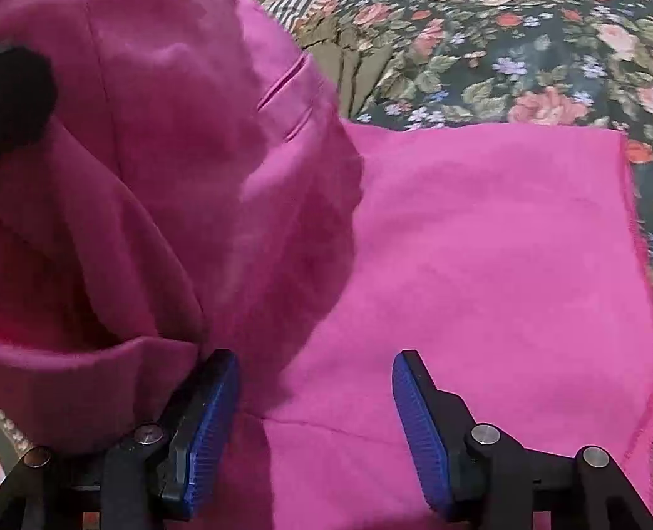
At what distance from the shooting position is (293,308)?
0.137 metres

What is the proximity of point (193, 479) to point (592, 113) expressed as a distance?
311mm

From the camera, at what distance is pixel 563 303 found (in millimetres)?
125

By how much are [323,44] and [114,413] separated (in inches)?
16.57

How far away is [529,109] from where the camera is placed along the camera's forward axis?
0.250m

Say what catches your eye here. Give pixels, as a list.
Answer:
- pants [480, 259]

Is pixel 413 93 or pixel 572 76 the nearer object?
pixel 572 76

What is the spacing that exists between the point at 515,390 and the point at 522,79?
0.262 metres

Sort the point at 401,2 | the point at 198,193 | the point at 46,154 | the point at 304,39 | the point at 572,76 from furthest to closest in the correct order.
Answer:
1. the point at 401,2
2. the point at 304,39
3. the point at 572,76
4. the point at 198,193
5. the point at 46,154

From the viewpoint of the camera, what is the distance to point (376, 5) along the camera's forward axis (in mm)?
482

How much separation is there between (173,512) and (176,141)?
0.086 meters

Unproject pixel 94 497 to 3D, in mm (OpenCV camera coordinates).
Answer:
(-48, 48, 59)

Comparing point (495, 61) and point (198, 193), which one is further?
point (495, 61)

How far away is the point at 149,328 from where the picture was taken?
85mm

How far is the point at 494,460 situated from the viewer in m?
0.066

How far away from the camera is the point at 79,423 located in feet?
0.208

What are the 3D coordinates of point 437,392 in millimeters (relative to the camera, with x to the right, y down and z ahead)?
(29, 32, 93)

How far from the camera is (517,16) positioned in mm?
269
